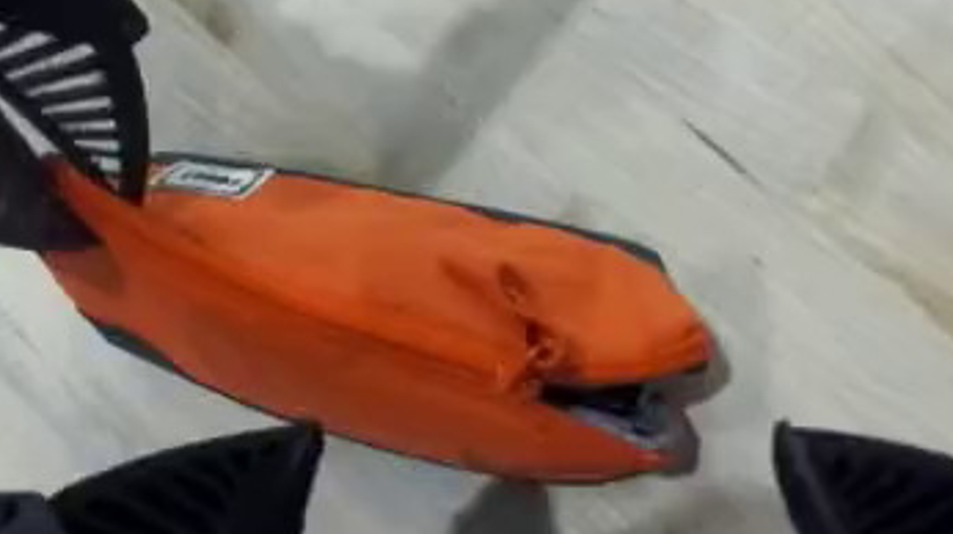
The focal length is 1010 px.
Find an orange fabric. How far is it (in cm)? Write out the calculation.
Location: (375, 312)
Endpoints: (93, 249), (640, 379)
Apparent span = sqrt((640 - 93)^2 + (379 - 249)^2) = 562 px
True span ≈ 17.0 cm
Distance from the camera = focal length * true span / apparent span = 1010 * 17.0 / 562 = 30.6 cm
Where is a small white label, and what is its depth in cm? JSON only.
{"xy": [199, 177], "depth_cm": 33.8}
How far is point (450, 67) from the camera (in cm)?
38.3
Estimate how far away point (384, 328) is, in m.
0.279
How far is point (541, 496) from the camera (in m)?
0.359
